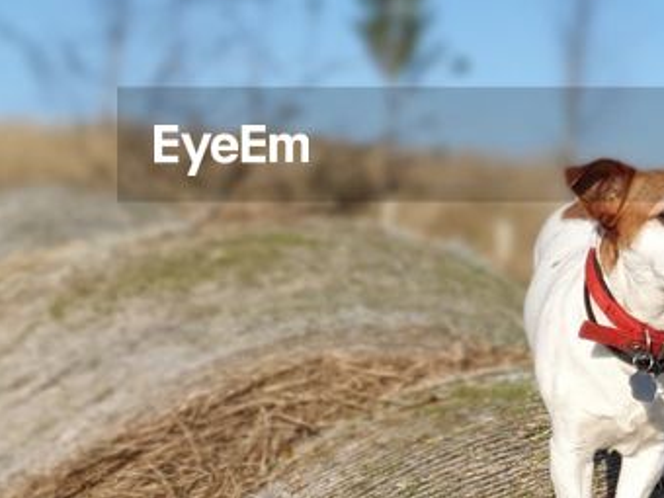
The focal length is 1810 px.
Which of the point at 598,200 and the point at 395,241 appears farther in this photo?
the point at 395,241

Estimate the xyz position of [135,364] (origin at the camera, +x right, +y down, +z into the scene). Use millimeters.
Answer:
(-596, 350, 5648)

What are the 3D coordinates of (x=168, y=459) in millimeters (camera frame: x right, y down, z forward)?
(-432, 564, 4959)

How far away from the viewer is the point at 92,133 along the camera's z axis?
634 inches

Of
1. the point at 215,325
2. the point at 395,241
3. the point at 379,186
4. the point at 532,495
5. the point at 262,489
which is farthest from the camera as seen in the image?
the point at 379,186

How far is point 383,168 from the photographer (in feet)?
45.5

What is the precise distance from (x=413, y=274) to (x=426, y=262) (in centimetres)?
25

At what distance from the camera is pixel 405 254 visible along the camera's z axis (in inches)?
263

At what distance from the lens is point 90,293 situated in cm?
637

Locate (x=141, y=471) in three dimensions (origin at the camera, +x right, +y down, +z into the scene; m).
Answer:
(-0.51, 0.60, 4.98)

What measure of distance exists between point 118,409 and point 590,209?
270 cm

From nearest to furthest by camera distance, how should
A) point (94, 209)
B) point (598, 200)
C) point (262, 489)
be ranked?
1. point (598, 200)
2. point (262, 489)
3. point (94, 209)

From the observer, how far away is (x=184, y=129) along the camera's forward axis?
1199 centimetres

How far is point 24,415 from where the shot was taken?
570 cm

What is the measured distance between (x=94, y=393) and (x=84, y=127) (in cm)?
913

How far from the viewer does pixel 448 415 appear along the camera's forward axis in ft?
15.1

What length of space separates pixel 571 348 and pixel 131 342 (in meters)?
2.97

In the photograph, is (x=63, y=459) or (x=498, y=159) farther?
(x=498, y=159)

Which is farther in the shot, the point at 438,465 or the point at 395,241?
the point at 395,241

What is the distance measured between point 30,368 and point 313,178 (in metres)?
6.90

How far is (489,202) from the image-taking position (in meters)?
18.6

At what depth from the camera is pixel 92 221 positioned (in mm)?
7822

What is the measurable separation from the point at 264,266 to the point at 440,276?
645 millimetres
